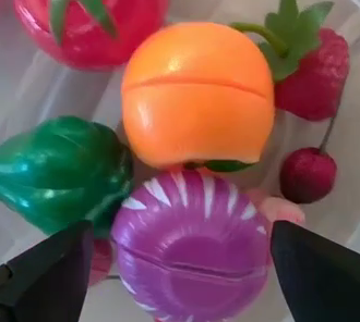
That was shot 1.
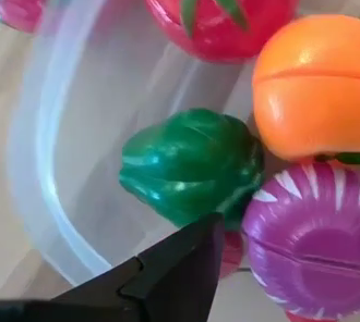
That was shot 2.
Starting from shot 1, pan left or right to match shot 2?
left
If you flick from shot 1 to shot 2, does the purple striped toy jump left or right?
right
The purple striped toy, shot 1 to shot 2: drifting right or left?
right
